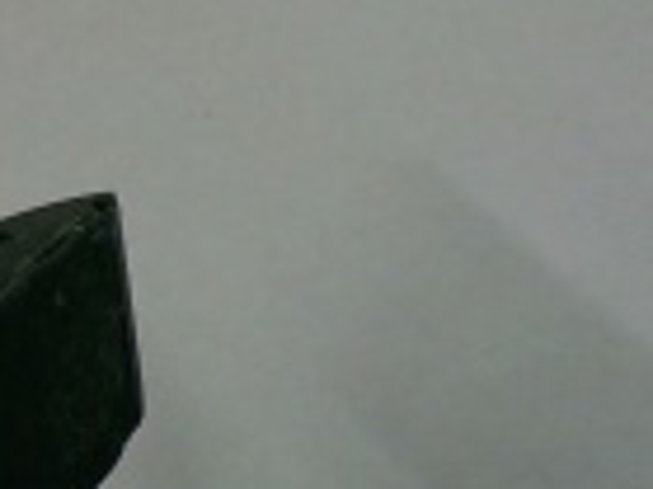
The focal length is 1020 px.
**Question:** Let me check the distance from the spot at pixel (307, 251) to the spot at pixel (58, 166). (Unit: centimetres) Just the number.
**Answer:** 4.3

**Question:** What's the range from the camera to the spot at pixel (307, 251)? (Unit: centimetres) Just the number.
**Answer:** 13.8

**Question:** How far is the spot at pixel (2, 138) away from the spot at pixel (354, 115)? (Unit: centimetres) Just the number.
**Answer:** 5.5

